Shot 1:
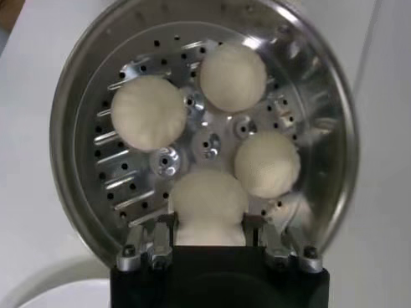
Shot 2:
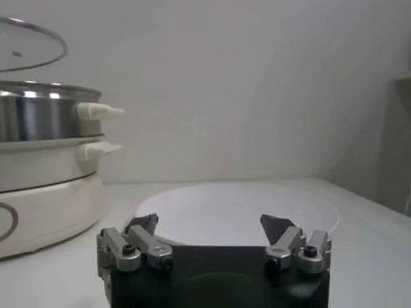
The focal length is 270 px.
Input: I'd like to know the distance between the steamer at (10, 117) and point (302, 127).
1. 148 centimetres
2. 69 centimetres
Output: 2
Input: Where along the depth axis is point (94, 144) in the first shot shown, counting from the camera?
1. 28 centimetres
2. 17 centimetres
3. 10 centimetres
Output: 1
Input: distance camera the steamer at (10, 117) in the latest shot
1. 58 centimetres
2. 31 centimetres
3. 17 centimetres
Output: 2
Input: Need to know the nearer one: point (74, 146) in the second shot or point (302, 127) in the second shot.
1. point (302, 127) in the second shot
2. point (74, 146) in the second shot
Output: 2
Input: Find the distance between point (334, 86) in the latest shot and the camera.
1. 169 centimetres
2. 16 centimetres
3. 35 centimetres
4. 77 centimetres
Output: 4
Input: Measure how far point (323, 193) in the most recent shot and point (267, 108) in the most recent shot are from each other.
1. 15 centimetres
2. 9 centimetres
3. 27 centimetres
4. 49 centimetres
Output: 3
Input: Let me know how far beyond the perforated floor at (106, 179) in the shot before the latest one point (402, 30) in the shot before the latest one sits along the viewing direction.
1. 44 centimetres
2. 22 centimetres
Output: 2
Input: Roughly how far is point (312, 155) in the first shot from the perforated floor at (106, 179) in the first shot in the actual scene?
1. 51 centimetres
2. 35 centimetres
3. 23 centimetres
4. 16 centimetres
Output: 3
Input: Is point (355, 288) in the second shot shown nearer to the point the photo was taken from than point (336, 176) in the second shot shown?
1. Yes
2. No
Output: 1
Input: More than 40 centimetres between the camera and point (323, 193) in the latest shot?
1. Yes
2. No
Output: 1
